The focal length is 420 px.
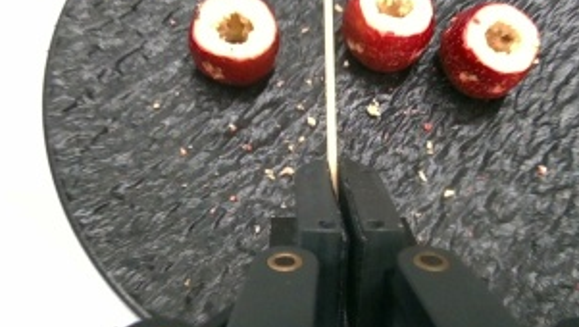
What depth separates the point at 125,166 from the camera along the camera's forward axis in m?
0.13

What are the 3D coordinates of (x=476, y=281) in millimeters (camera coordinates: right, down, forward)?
(29, 19, 65)

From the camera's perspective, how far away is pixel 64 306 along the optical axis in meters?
0.13

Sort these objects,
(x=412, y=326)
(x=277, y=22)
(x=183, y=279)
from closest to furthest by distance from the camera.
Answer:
(x=412, y=326)
(x=183, y=279)
(x=277, y=22)

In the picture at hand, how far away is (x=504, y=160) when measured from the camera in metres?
0.14

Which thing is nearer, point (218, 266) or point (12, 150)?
point (218, 266)

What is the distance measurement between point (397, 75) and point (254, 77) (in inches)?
2.04

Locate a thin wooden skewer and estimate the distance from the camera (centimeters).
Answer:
(327,56), 15.1 centimeters

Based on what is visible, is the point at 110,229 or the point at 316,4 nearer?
the point at 110,229

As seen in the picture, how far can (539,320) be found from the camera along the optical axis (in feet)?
0.37

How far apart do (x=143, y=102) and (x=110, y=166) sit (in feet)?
0.08

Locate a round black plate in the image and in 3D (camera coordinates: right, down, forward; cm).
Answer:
(122,179), at (-4.9, 0.5, 12.3)

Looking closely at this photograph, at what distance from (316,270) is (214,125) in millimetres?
81

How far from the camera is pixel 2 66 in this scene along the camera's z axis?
0.515 ft

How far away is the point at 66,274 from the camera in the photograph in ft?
0.43

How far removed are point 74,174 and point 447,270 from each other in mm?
103

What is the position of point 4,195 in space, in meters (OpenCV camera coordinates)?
(-0.095, 0.011, 0.139)

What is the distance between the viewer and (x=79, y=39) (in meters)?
0.14

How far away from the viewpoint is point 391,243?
0.07 m
